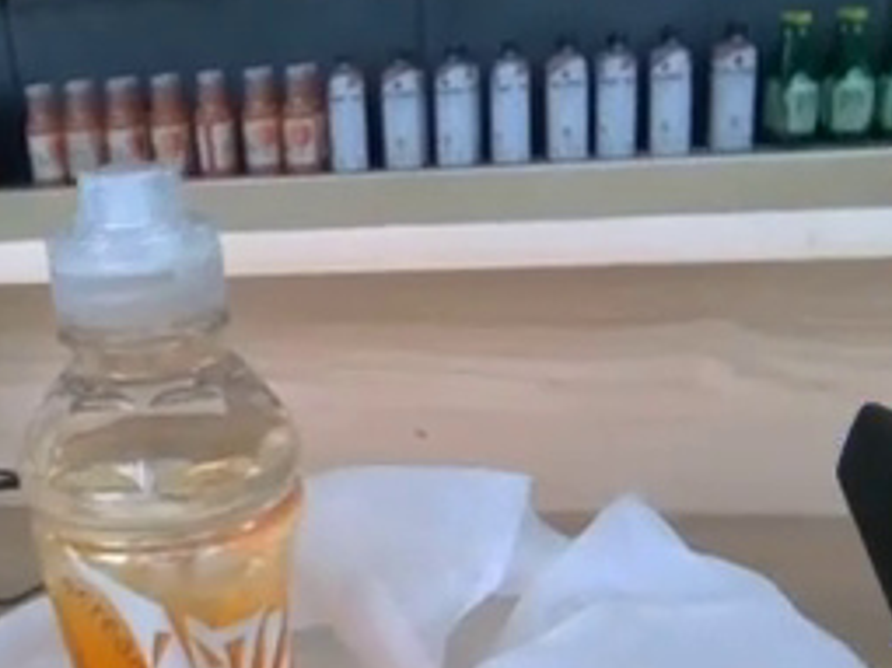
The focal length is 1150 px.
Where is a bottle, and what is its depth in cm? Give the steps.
Pixel: (162, 438)
Opposite edges: (50, 595), (287, 572)
Span in pixels = sqrt((287 - 50)^2 + (595 - 572)^2) = 238 px
Physical span ≈ 5.0 cm
Depth = focal length * physical span / span in pixels = 1150 * 5.0 / 238 = 24.2 cm
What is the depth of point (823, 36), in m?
1.678
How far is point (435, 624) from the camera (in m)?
0.299
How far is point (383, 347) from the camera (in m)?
0.527
